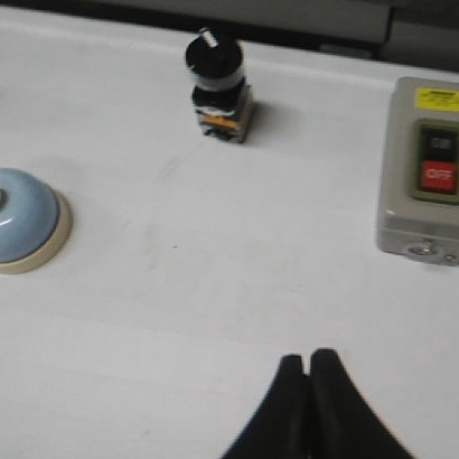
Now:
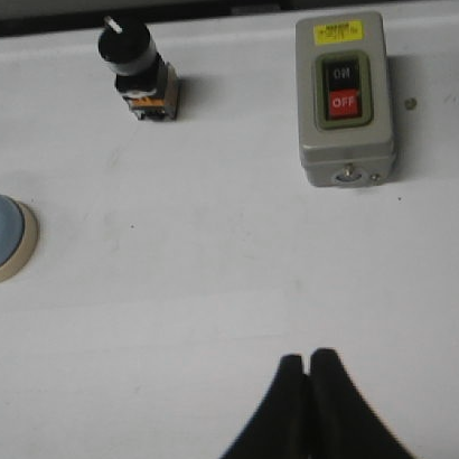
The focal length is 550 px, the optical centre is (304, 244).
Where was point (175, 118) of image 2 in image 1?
[242, 141]
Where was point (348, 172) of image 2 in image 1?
[428, 249]
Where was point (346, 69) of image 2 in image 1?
[446, 141]
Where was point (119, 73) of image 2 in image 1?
[199, 85]
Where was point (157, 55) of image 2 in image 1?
[243, 77]
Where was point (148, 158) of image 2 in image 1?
[205, 178]
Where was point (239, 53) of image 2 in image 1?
[323, 90]
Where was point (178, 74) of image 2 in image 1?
[255, 98]
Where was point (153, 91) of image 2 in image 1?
[231, 112]
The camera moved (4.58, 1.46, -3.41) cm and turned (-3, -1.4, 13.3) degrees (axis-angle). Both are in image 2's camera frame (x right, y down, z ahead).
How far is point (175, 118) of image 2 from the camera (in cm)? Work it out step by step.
In image 1: (242, 141)
Lens distortion: small
Corrected for the turn = (242, 141) rotated by (3, 1.4, -13.3) degrees = (229, 127)
Disparity in x = 229 - 175 = 54 px
Pixels from centre = 229 - 304 = -75 px
Depth = (focal length * move right - pixels from centre * move ahead) / disparity = (550 * 4.58 - (-75) * (-3.41)) / 54 = (2519 - 255.75) / 54 = 2263.25 / 54 = 41.9 cm
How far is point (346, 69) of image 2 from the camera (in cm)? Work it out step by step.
In image 1: (446, 141)
Lens distortion: small
Corrected for the turn = (446, 141) rotated by (3, 1.4, -13.3) degrees = (431, 78)
Disparity in x = 431 - 346 = 85 px
Pixels from centre = 431 - 304 = 127 px
Depth = (focal length * move right - pixels from centre * move ahead) / disparity = (550 * 4.58 - 127 * (-3.41)) / 85 = (2519 - (-433.07)) / 85 = 2952.07 / 85 = 34.7 cm
